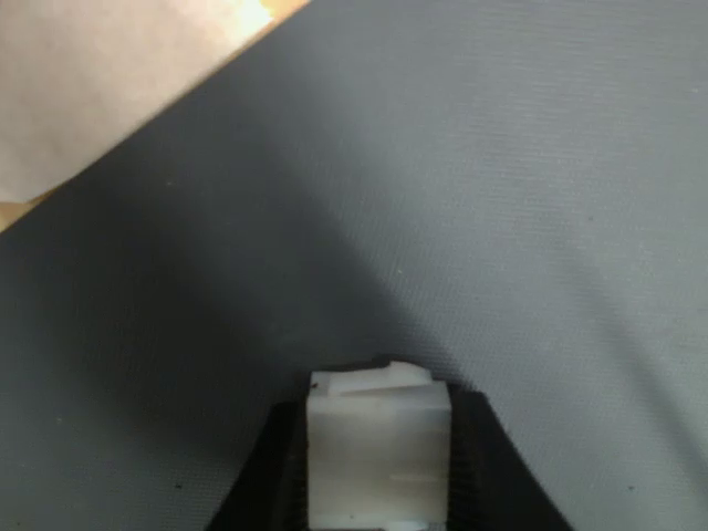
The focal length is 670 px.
point (410, 253) distance from lens: 11.5 centimetres.
point (584, 264) z distance from camera: 11.4 centimetres.
dark-grey mat pixel: (499, 221)
